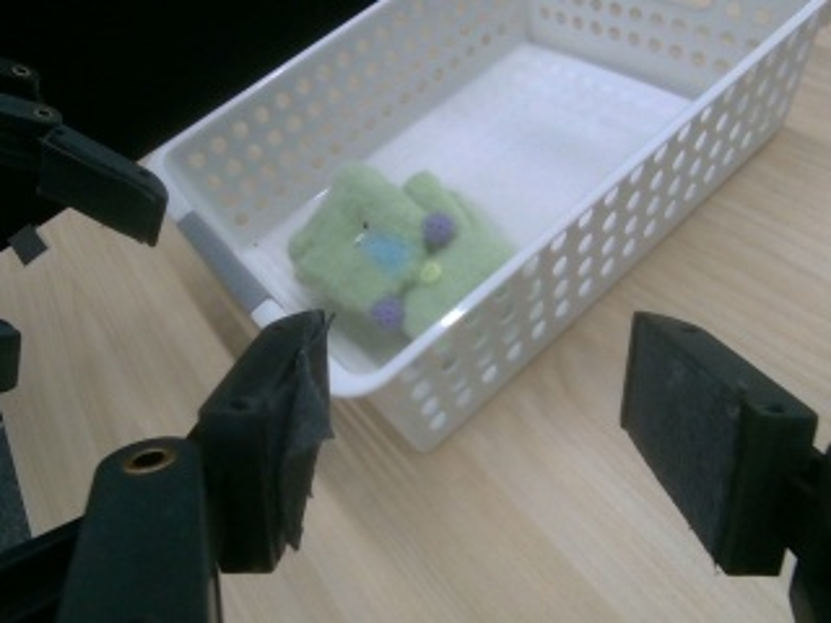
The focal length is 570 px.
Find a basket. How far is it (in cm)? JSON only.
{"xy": [585, 110], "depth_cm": 35.5}
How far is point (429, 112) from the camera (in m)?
0.397
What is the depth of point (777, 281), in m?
0.253
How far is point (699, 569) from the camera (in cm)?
19.9
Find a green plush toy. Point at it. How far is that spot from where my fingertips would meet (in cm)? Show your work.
Where the fingertips would meet: pixel (469, 344), depth ≈ 11.2 cm
Green plush toy: pixel (396, 250), depth ≈ 26.4 cm
Forward = object depth - fingertip depth = 26.4 - 11.2 = 15.2 cm
Right of the fingertips ≈ -2.2 cm
Down from the fingertips ≈ -3.5 cm
Total distance = √(forward² + right² + down²) = √(15.2² + (-2.2)² + (-3.5)²) = 15.8 cm
